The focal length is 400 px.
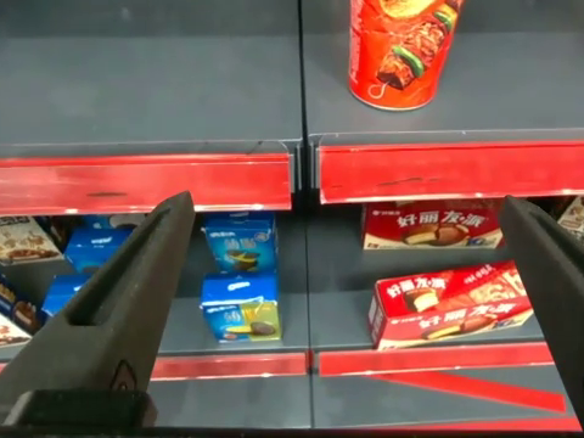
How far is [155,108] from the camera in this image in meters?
0.30

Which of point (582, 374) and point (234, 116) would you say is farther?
point (234, 116)

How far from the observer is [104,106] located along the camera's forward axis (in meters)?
0.30

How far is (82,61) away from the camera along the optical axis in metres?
0.34

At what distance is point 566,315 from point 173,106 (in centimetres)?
28.0

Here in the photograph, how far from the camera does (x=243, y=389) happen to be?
2.657 feet

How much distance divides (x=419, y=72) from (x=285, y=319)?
0.47 metres

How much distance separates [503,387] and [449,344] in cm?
28.8

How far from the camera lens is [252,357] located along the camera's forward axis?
2.033ft

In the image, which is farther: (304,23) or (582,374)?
(304,23)

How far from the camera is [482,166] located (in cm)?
26.8

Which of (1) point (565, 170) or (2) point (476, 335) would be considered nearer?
(1) point (565, 170)

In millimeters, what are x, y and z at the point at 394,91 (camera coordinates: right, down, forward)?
(72, -88, 271)

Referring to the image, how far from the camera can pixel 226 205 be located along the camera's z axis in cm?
28.5

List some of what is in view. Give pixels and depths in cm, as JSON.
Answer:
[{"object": "red can", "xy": [402, 49], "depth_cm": 24.8}]

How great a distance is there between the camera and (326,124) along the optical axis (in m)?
0.28

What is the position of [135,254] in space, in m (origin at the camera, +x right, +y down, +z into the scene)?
(-0.038, 0.009, 0.100)

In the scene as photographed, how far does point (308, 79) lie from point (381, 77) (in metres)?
0.07
